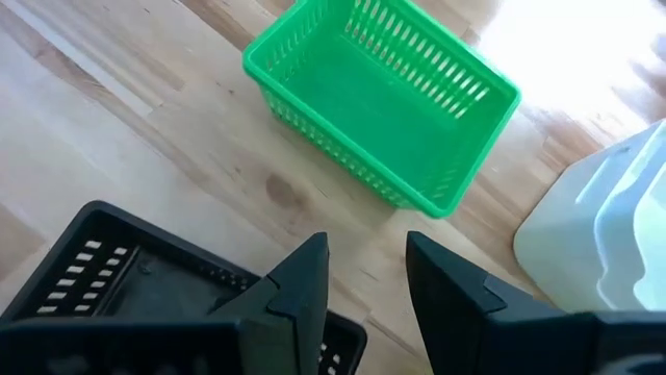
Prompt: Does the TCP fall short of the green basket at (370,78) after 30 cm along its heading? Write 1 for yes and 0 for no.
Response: 0

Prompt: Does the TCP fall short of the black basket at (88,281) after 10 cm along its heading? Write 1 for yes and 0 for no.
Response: 0

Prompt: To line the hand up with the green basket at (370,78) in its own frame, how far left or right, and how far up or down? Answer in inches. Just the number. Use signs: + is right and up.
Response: (0.6, 1.7)

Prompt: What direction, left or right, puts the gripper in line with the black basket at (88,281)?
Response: left

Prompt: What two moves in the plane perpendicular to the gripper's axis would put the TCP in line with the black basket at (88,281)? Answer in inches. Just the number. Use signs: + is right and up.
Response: (-5.8, -2.2)

